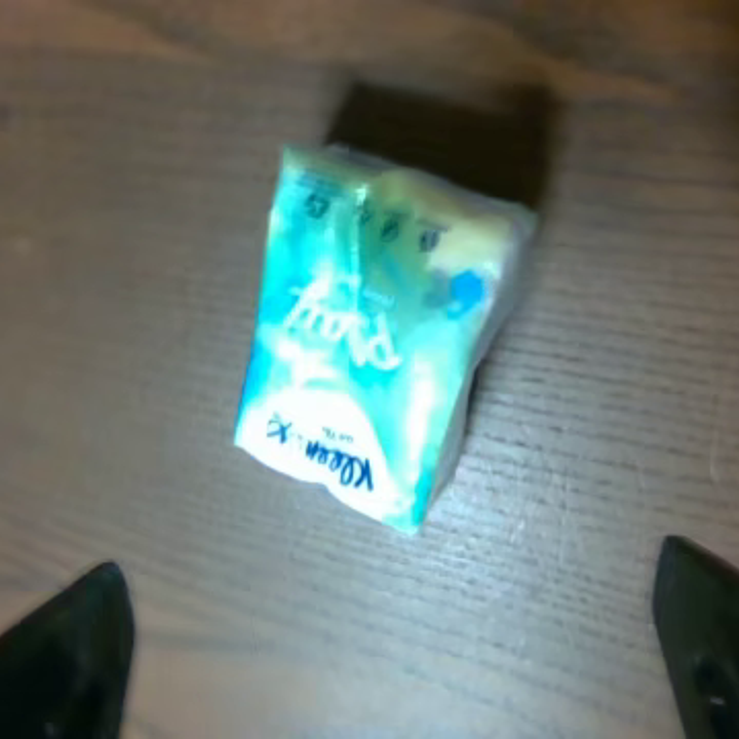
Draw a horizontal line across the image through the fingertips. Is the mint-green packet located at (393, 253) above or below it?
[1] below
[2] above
2
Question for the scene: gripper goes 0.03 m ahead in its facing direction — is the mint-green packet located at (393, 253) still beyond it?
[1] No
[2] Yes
2
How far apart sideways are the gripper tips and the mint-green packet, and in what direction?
0.003 m right
